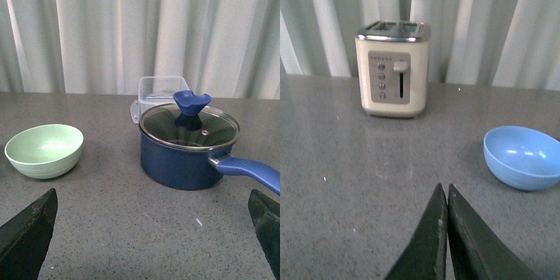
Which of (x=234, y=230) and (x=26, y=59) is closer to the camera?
(x=234, y=230)

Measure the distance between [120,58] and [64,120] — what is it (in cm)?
27.6

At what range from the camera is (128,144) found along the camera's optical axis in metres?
0.505

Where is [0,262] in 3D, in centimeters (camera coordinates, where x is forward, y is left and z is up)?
(6.1, 3.8, -3.4)

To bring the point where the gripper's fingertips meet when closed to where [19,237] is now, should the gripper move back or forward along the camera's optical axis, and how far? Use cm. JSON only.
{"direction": "back", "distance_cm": 3.1}

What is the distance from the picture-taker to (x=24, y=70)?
737 mm

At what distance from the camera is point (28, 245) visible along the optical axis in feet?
0.244

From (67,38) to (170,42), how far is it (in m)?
0.306

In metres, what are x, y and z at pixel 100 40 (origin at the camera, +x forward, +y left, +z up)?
(0.715, 0.122, 0.310)

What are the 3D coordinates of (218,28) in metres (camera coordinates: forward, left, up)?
(0.673, -0.222, 0.320)

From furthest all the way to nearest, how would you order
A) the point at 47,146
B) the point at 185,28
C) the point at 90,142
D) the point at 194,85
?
1. the point at 194,85
2. the point at 185,28
3. the point at 90,142
4. the point at 47,146

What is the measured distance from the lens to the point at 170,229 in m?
0.318

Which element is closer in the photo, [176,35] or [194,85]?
[176,35]

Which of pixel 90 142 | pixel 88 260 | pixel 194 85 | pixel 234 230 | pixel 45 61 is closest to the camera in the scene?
pixel 88 260

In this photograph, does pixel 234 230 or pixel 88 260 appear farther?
pixel 234 230

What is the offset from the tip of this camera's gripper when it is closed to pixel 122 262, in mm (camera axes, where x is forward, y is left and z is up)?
(174, 24, -124)

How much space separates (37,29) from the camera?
67.1cm

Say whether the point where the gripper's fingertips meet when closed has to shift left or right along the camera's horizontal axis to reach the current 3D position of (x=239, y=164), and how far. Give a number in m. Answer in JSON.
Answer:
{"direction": "right", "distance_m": 0.123}

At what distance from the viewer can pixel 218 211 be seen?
34.9cm

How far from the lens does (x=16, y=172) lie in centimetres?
41.3

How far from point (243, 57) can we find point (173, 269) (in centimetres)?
63.7

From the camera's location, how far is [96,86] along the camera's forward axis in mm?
787

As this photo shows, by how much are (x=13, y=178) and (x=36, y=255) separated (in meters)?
0.370

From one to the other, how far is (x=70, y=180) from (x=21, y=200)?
0.082 m

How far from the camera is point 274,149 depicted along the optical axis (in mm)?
507

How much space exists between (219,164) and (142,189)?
13.1cm

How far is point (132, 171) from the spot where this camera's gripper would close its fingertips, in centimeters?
32.5
